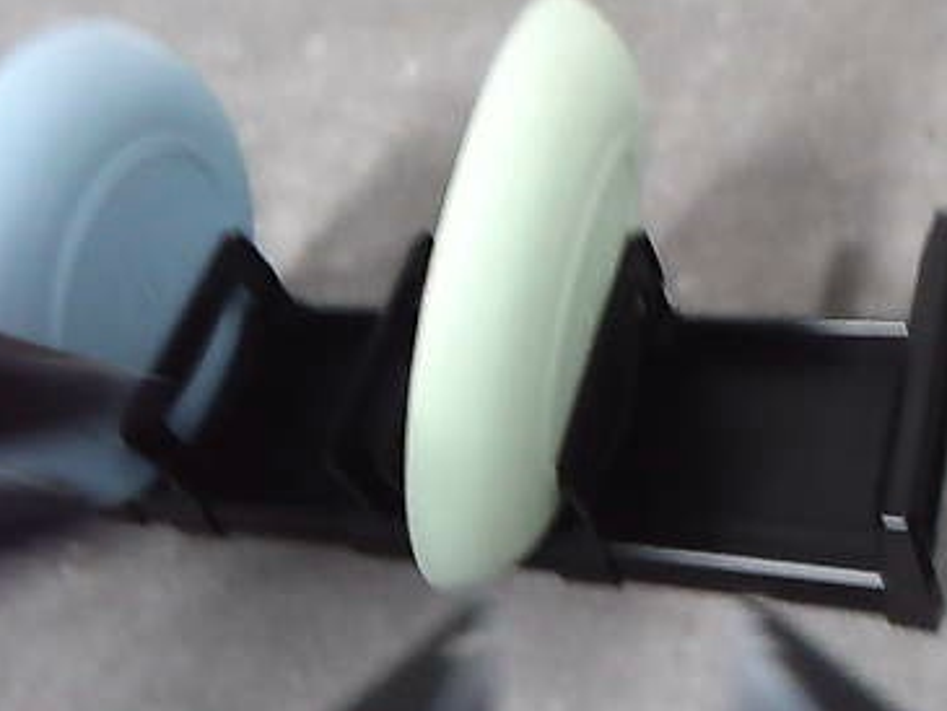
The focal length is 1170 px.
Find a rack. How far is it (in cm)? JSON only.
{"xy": [792, 437], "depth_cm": 44.5}
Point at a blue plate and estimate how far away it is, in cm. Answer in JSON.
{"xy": [66, 214], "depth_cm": 40.6}
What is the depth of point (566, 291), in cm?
33.3
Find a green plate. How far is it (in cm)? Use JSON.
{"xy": [522, 291], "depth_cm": 30.7}
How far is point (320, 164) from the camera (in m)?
0.641
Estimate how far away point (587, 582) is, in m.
0.447
